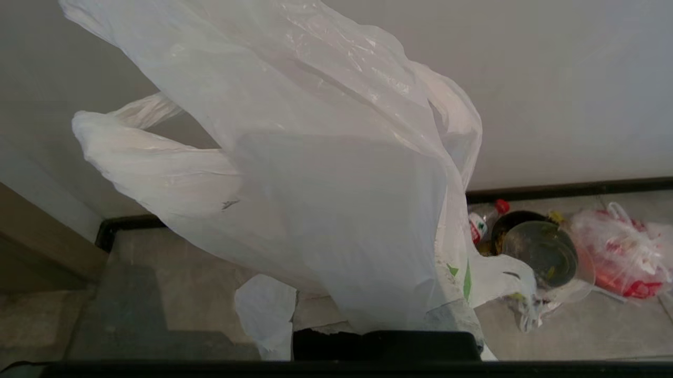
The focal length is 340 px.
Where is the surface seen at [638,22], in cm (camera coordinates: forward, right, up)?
(47.8, 42.4, 23.7)

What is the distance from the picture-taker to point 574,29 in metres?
0.48

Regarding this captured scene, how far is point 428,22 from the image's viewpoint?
1.500 feet

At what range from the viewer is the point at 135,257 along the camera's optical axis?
801 mm

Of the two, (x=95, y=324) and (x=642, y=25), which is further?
(x=95, y=324)

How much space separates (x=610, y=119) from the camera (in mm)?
638

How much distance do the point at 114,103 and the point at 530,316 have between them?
0.85 meters

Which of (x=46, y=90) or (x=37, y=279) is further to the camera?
(x=37, y=279)

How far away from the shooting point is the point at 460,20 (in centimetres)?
45.7

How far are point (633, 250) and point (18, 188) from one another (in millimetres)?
1171

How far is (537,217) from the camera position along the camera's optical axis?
72.6 cm

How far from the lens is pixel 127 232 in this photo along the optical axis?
2.759ft

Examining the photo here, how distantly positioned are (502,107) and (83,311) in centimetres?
94.9

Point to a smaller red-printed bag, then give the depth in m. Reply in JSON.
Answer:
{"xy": [622, 252], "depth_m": 0.669}

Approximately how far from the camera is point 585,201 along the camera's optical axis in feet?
2.69

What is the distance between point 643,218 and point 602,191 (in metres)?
0.10

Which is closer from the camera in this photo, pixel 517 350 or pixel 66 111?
pixel 66 111

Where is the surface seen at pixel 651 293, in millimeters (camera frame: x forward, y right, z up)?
(668, 619, -207)
